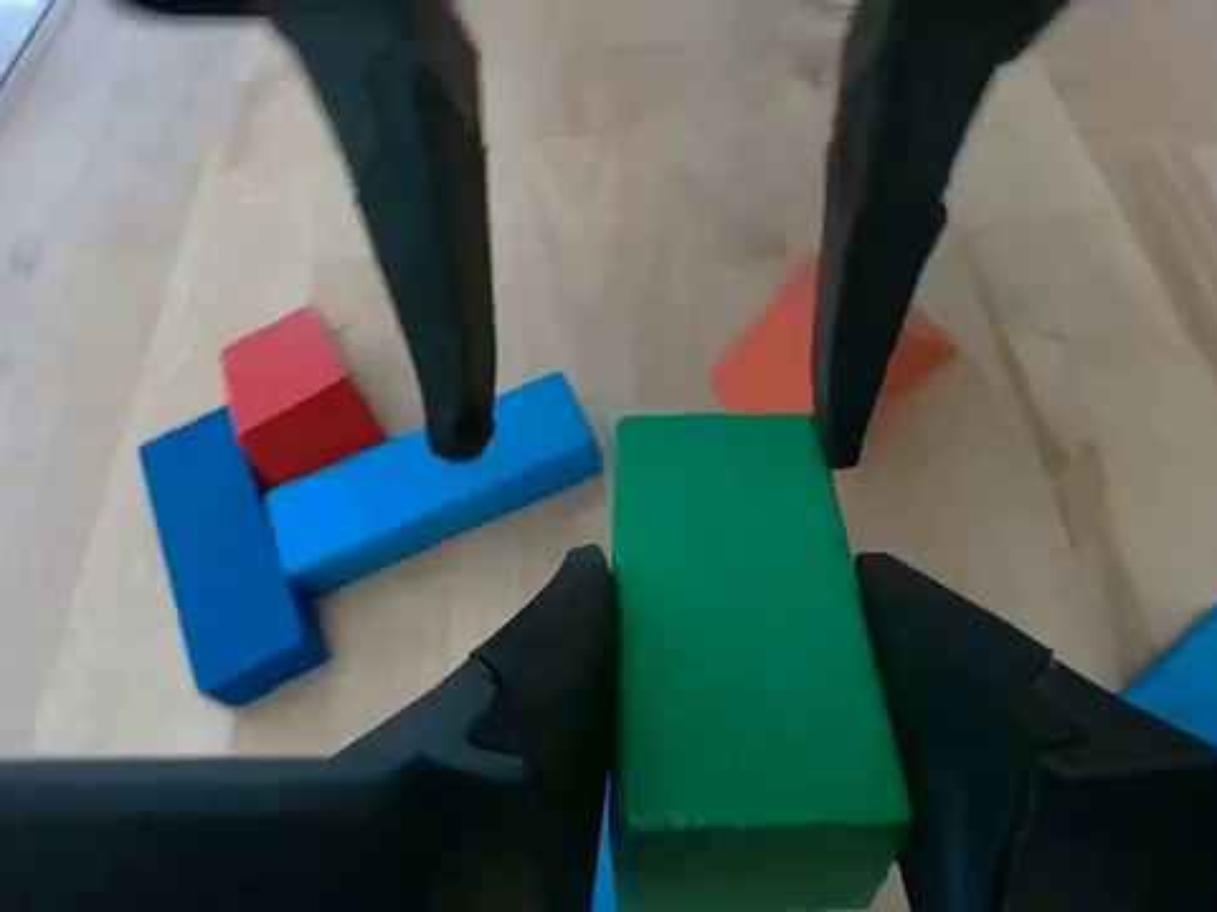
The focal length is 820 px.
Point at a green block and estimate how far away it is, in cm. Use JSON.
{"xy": [759, 796], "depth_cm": 7.8}
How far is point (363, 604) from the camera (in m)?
0.190
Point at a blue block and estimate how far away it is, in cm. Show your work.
Pixel: (252, 637)
Endpoints: (170, 583), (272, 539)
Apparent size = √((272 - 170)² + (583 - 539)²) = 111 px
Actual size ≈ 2.4 cm
Distance from the camera = focal length × actual size / apparent size = 820 × 2.4 / 111 = 17.7 cm
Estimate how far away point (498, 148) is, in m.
0.271
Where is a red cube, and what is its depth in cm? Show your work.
Pixel: (297, 406)
Endpoints: (233, 429), (348, 371)
Apparent size = √((348 - 233)² + (429 - 371)²) = 129 px
Actual size ≈ 3.0 cm
Distance from the camera = focal length × actual size / apparent size = 820 × 3.0 / 129 = 19.1 cm
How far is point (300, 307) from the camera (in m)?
0.241
